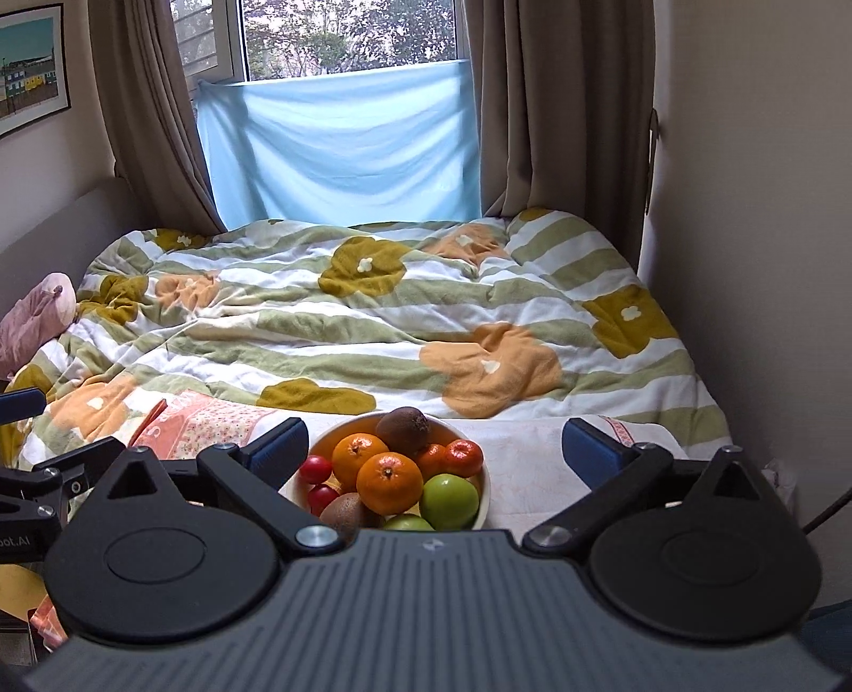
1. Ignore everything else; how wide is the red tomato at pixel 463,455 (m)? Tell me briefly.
Around 0.037 m across.
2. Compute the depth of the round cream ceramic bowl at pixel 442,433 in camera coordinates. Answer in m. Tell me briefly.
0.422 m, roughly.
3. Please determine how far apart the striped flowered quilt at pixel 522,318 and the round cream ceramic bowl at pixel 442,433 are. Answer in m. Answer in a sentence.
It comes to 0.523 m.
